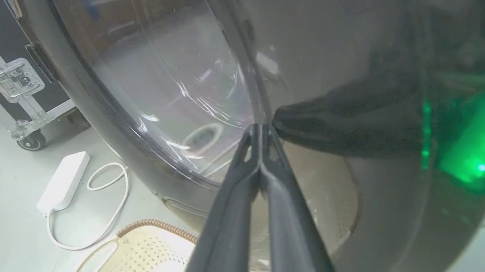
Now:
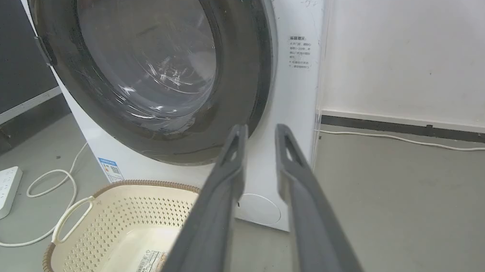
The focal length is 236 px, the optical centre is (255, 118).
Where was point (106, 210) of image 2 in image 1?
[135, 248]
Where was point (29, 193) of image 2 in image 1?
[89, 185]
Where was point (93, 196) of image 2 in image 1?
[119, 236]
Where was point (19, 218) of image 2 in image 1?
[76, 214]
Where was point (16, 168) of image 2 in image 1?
[83, 154]
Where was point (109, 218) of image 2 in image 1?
[140, 255]
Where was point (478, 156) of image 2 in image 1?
out of view
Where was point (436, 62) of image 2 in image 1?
out of view
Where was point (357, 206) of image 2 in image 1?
out of view
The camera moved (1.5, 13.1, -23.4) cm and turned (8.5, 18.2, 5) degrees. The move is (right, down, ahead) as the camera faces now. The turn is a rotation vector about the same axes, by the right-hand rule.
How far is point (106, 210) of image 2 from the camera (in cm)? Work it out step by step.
Same point in image 1: (135, 248)
Lens distortion: small
Without the rotation = (135, 248) rotated by (-8.5, -18.2, -5) degrees = (12, 363)
Shift in y = 363 - 210 = 153 px
Pixels from centre = 363 - 118 = 245 px
Depth = (focal length * move down - pixels from centre * move ahead) / shift = (236 * 13.1 - 245 * (-23.4)) / 153 = (3091.6 - (-5733)) / 153 = 8824.6 / 153 = 57.7 cm
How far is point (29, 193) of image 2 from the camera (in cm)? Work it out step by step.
Same point in image 1: (89, 185)
Lens distortion: too large to triangulate
Depth by eye: about 77.1 cm
